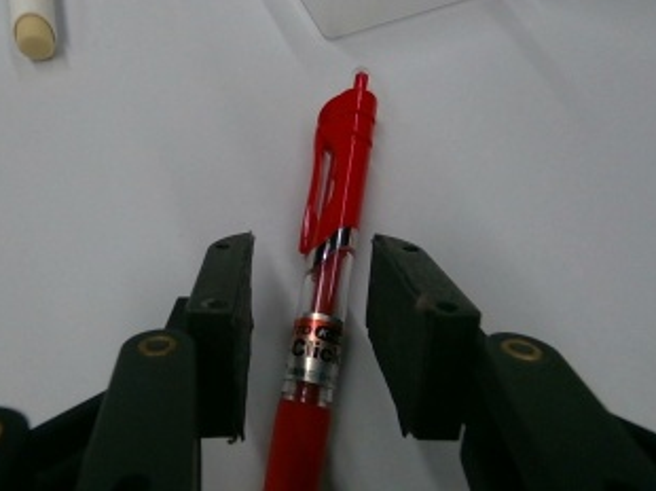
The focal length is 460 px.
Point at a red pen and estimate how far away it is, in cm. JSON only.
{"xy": [343, 144], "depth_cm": 12.4}
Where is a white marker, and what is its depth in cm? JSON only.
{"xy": [24, 20], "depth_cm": 13.6}
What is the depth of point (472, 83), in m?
0.146
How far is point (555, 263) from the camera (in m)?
0.124
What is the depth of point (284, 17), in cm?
15.5
